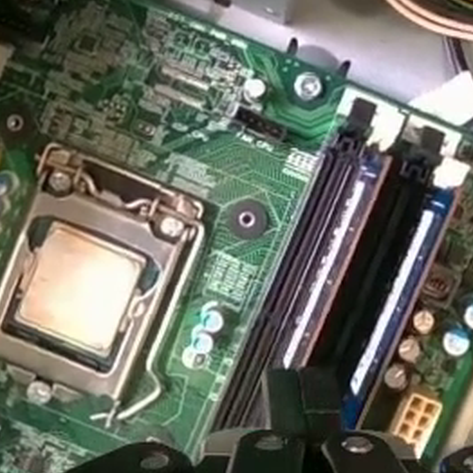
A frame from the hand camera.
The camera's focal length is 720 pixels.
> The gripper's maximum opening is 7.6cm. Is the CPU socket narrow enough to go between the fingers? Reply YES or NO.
YES.
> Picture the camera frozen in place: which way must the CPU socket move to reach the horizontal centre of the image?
Right.
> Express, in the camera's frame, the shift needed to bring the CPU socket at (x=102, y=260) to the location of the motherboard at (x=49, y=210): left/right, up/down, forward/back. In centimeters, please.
1.5cm left, 1.5cm up and 0.0cm back.
